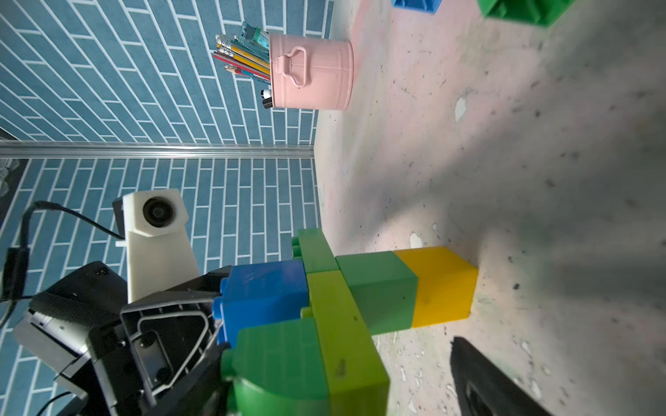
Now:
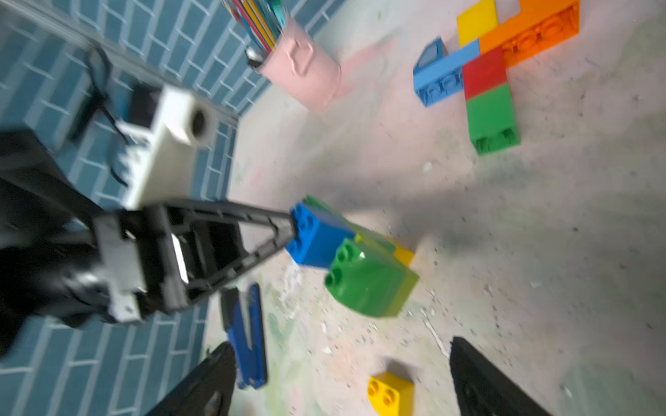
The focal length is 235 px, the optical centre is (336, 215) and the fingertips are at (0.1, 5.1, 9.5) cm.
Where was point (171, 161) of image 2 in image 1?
[156, 254]
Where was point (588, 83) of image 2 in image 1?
out of view
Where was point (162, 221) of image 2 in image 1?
[125, 331]
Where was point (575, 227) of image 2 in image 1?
out of view
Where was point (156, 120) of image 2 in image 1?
[125, 227]
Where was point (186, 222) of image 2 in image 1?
[138, 327]
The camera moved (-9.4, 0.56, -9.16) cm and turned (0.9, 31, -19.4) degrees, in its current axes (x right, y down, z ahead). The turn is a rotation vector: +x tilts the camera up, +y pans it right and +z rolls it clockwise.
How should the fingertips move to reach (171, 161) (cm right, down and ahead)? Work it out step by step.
In image 1: (156, 254)
Lens distortion: small
With the camera's turn undone = (156, 254) rotated by (-0.9, -31, 19.4) degrees = (-269, 131)
Shift in x = -269 - 171 = -440 px
Pixels from centre = -269 - 336 = -605 px
Depth = (focal length * move right - pixels from centre * move ahead) / shift = (235 * (-9.4) - (-605) * (-9.16)) / (-440) = (-2209 - 5541.8) / (-440) = -7750.8 / (-440) = 17.6 cm
Right of the camera ~ -12.4 cm
Down from the camera ~ -3.8 cm
Offset = (right, down, depth) - fingertips = (-12.4, -3.8, 17.6) - (0.1, 5.1, 9.5) = (-12.5, -8.9, 8.1) cm
Between the fingers? no
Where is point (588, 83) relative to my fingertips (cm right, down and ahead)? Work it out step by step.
In image 1: out of view, so can't triangulate
Estimated depth ~ 18.2 cm
Right of the camera ~ 19.6 cm
Down from the camera ~ -9.6 cm
Offset = (right, down, depth) - fingertips = (19.6, -9.6, 18.2) - (0.1, 5.1, 9.5) = (19.5, -14.7, 8.7) cm
Between the fingers? no
